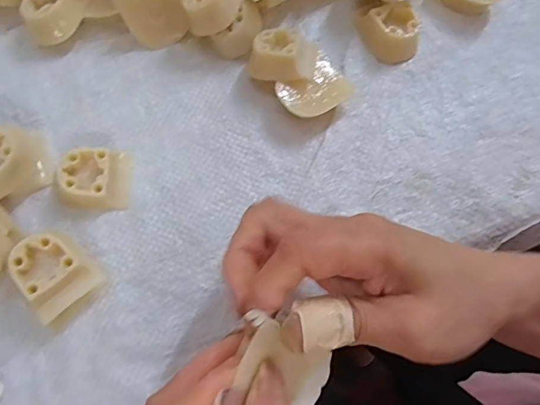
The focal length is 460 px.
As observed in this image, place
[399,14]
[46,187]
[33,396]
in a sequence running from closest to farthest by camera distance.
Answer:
1. [33,396]
2. [46,187]
3. [399,14]

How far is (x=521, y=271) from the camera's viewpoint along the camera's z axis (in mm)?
202

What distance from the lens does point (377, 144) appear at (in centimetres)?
30.2

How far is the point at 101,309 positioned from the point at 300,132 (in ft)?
0.539

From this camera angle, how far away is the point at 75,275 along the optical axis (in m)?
0.240

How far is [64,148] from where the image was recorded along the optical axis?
28.5cm

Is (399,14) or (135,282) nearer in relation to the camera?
(135,282)

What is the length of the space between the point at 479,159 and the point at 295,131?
0.121 meters

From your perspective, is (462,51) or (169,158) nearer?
(169,158)

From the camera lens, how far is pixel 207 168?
0.290m

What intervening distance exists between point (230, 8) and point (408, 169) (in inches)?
6.03

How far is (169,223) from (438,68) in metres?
0.213

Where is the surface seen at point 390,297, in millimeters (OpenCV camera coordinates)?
(48, 38, 185)

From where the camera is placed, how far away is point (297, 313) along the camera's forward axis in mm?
177

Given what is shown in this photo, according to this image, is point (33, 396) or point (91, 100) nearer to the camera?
point (33, 396)

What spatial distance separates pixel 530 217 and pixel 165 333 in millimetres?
237

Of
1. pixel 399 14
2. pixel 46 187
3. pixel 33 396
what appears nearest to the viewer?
pixel 33 396

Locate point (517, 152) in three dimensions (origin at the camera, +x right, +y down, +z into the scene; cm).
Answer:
(16.2, -3.3, 30.6)

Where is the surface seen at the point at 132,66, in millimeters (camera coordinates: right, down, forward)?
(-93, -92, 305)

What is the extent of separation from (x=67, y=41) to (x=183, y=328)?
0.676 ft

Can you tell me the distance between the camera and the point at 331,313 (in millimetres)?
183

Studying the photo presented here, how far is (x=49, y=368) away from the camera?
246mm

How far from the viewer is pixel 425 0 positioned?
0.331 metres
